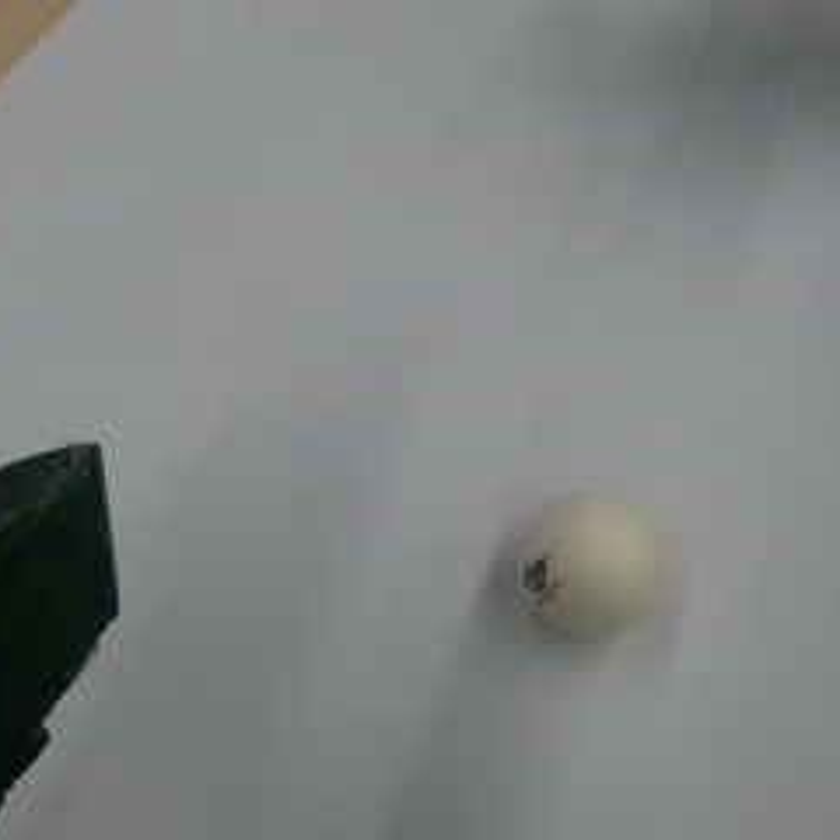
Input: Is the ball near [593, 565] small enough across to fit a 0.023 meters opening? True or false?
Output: False
